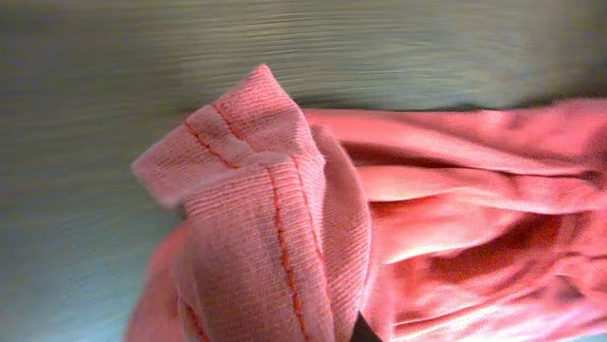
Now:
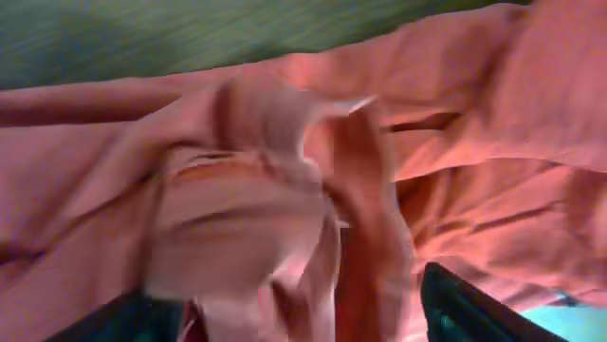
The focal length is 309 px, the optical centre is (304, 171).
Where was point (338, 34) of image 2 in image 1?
[565, 87]
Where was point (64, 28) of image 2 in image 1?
[430, 25]
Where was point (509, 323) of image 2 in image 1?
on the gripper
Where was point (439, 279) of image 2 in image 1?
on the gripper
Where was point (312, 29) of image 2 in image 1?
[553, 78]
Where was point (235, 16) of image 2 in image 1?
[518, 54]
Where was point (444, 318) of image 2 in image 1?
on the gripper
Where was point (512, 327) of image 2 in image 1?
on the gripper
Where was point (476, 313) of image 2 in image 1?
on the gripper
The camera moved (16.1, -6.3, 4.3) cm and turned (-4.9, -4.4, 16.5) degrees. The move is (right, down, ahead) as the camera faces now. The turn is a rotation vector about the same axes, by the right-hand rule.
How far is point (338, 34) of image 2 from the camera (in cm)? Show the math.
Match in image 1: (565, 87)
Lens distortion: small
Corrected for the turn = (565, 87) rotated by (4.9, 4.4, -16.5) degrees = (576, -32)
Disparity in x = 576 - 338 = 238 px
Pixels from centre = 576 - 304 = 272 px
Depth = (focal length · move right - pixels from centre · move ahead) / disparity = (309 · 16.1 - 272 · 4.3) / 238 = (4974.9 - 1169.6) / 238 = 3805.3 / 238 = 16.0 cm
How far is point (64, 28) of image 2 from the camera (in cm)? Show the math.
Match in image 1: (430, 25)
Lens distortion: small
Corrected for the turn = (430, 25) rotated by (4.9, 4.4, -16.5) degrees = (410, -50)
Disparity in x = 410 - 64 = 346 px
Pixels from centre = 410 - 304 = 106 px
Depth = (focal length · move right - pixels from centre · move ahead) / disparity = (309 · 16.1 - 106 · 4.3) / 346 = (4974.9 - 455.8) / 346 = 4519.1 / 346 = 13.1 cm
